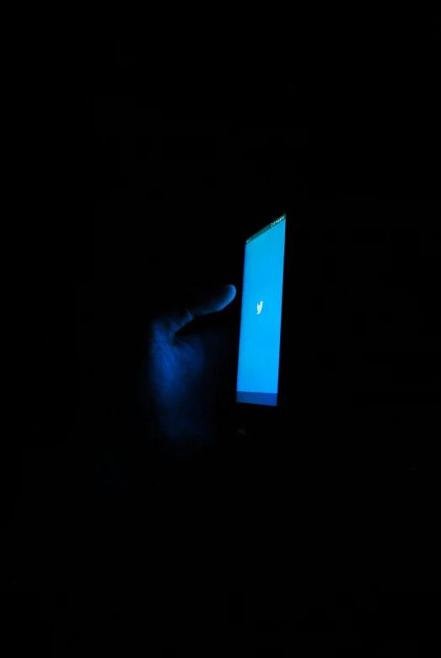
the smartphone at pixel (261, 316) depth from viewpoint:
301 mm
